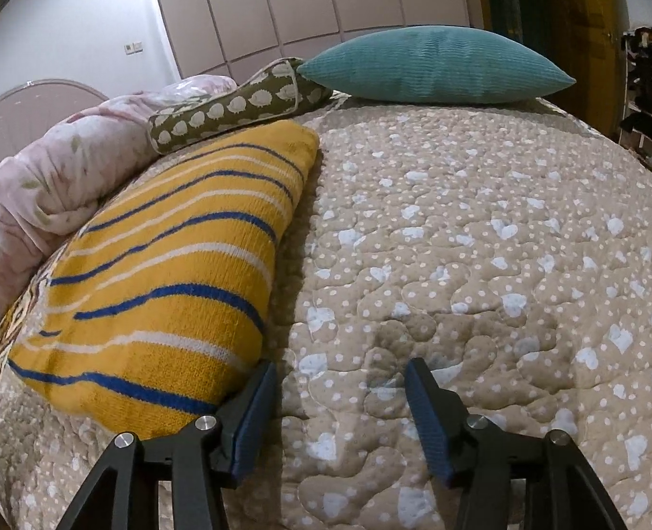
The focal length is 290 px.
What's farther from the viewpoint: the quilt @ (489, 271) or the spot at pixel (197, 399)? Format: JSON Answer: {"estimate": "quilt @ (489, 271)"}
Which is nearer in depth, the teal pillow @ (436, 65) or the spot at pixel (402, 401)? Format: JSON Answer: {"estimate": "spot at pixel (402, 401)"}
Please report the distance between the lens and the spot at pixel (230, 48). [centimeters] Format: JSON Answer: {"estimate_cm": 183.9}
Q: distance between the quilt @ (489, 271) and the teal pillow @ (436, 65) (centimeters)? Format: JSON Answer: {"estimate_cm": 37.9}
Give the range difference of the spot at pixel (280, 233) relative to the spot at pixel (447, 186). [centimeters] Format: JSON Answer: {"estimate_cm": -4.5}
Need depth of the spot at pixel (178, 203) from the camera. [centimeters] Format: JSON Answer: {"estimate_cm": 15.6}
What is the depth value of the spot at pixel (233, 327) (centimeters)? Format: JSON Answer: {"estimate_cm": 10.6}
